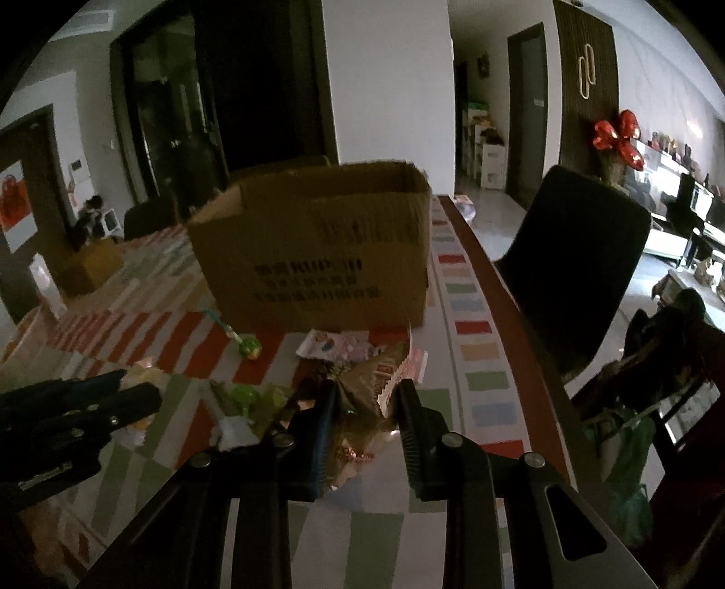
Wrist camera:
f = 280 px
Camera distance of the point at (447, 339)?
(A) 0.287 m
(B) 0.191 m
(A)
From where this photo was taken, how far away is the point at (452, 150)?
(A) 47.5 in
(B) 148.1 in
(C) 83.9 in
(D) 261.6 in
(A)
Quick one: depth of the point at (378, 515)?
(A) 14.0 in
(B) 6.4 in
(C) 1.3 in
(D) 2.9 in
(B)
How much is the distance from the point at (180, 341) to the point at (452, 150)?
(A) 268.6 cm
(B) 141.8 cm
(B)
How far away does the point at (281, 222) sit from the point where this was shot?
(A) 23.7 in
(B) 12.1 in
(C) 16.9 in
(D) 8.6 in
(D)
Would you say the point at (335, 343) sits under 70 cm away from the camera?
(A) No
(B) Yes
(B)
